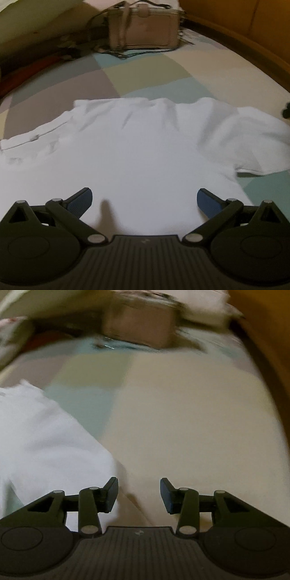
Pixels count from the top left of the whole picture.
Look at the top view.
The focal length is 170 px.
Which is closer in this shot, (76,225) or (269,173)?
(76,225)

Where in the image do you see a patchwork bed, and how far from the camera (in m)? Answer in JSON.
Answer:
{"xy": [224, 73], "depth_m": 0.358}

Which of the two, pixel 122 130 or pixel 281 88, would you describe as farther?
pixel 281 88

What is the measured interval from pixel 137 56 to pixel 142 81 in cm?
12.9

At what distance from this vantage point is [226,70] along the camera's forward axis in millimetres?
369

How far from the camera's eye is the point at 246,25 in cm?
39.7

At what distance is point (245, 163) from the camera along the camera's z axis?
0.199m

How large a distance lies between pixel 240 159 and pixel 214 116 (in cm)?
8.6

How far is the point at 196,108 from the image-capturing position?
26.8 cm

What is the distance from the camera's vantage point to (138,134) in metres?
0.228

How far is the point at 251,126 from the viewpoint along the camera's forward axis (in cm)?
24.8

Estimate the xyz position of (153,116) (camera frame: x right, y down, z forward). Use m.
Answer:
(0.013, -0.044, 0.249)

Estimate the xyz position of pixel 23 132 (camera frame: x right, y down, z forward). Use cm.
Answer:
(-21.1, -2.4, 23.4)

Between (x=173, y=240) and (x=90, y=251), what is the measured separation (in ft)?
0.107

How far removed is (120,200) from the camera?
0.173 m

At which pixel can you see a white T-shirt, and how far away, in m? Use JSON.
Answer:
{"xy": [136, 142], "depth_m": 0.219}

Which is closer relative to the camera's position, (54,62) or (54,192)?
(54,192)

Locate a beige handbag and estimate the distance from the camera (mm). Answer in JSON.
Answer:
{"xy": [145, 27], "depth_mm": 379}

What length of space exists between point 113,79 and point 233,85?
265mm

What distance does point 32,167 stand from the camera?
0.632 feet
